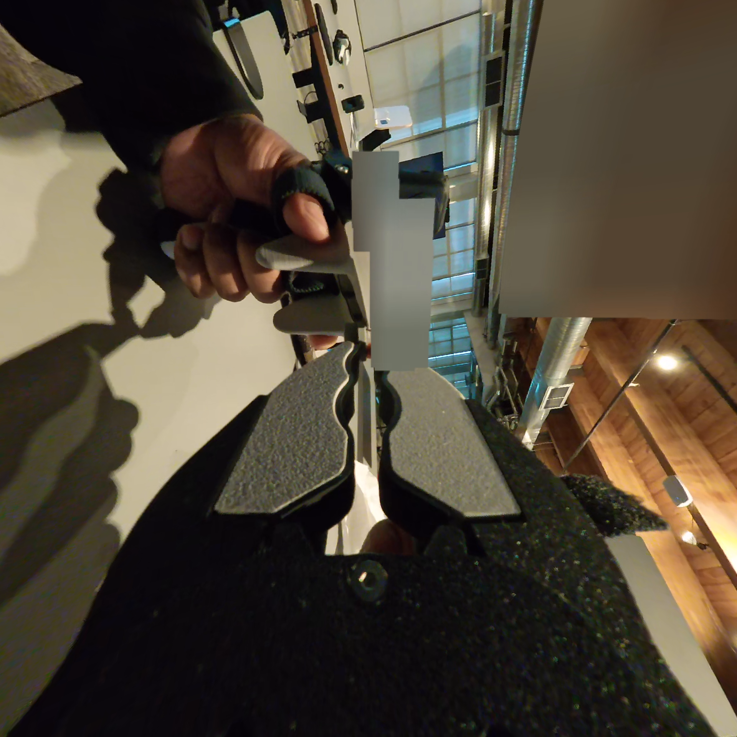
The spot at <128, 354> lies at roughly 170 millimeters from the camera.
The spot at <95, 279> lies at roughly 158 millimeters from the camera.
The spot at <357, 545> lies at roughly 439 millimeters from the camera.
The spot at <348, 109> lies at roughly 1714 millimeters from the camera.
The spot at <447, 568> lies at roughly 51 millimeters from the camera.
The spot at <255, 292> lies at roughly 191 millimeters from the camera.
